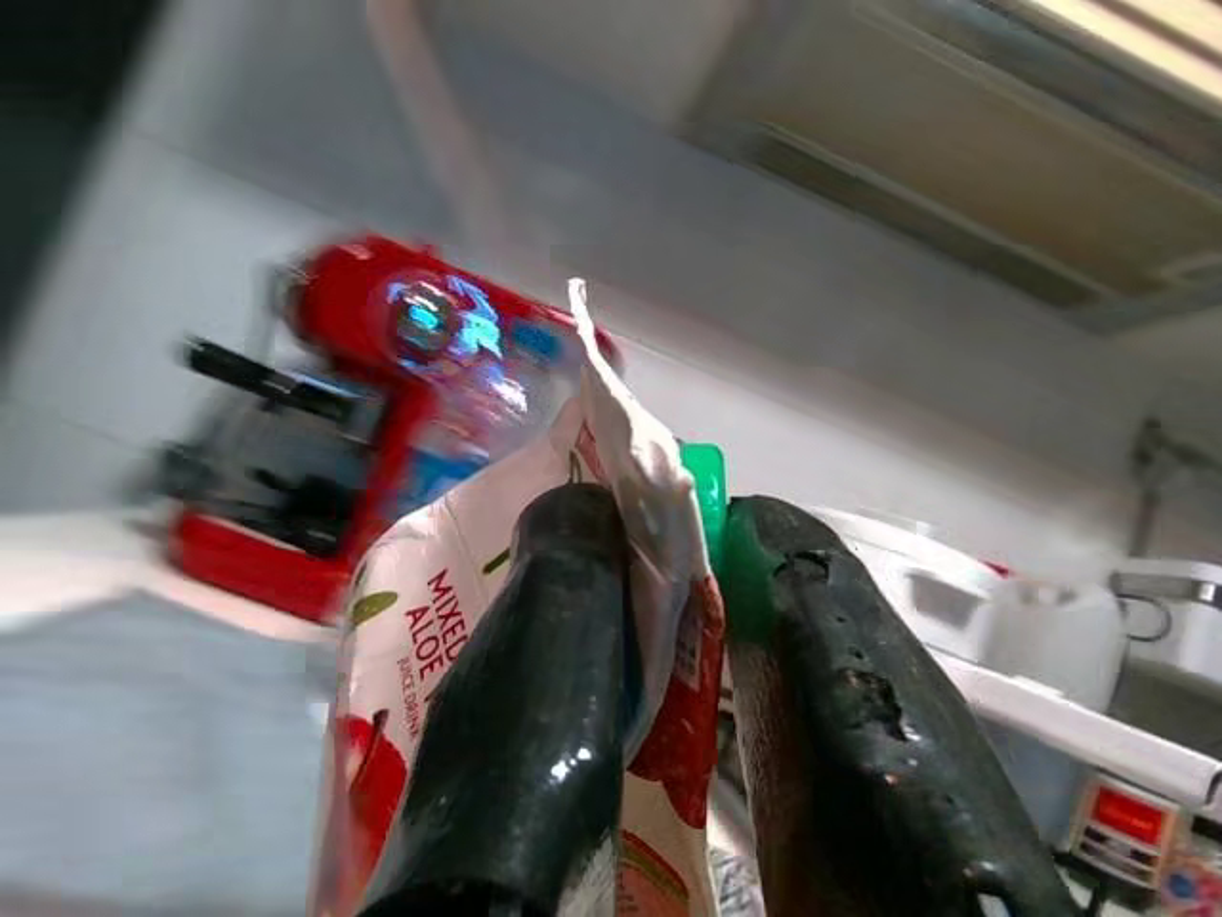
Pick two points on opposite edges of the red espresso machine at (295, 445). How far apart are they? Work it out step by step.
Actual size ≈ 27.1 cm
Opposite edges: (171, 556), (483, 280)
Size in pixels = √((483 − 171)² + (556 − 280)²) = 417 px
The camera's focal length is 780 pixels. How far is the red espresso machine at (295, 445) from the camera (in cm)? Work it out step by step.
Depth = focal length × actual size / size in pixels = 780 × 27.1 / 417 = 50.7 cm
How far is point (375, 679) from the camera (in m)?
0.136
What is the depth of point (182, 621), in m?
0.393
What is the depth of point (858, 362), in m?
0.843
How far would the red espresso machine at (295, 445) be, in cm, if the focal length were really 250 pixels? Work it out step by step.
Depth = focal length × actual size / size in pixels = 250 × 27.1 / 417 = 16.2 cm
